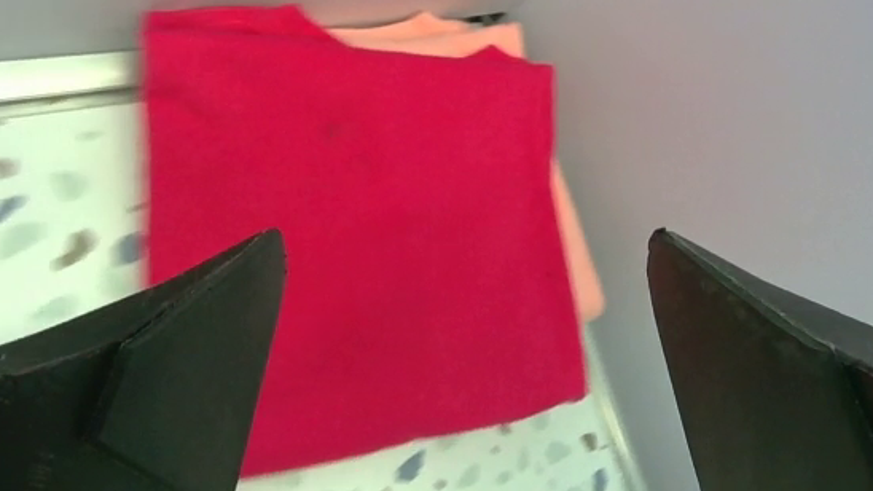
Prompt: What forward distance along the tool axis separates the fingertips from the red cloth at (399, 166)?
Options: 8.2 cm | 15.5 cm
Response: 15.5 cm

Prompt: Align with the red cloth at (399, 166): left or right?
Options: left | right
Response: left

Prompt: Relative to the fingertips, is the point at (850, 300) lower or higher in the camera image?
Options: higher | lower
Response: lower

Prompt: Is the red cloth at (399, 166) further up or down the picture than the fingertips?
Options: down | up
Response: up

